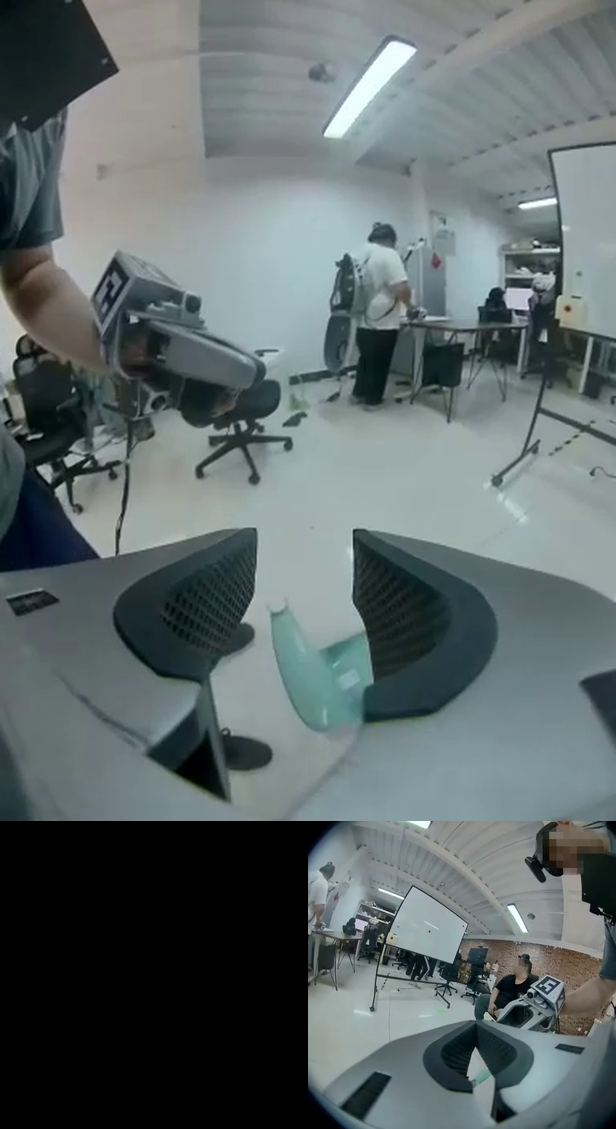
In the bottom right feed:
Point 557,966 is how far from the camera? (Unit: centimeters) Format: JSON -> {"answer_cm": 195.0}
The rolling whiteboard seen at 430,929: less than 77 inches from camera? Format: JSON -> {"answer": true}
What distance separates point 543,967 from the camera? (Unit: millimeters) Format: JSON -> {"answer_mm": 2288}
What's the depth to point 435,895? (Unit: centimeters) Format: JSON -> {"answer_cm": 263.8}
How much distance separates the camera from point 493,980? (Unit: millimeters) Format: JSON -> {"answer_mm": 3452}
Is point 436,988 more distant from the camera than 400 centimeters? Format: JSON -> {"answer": false}
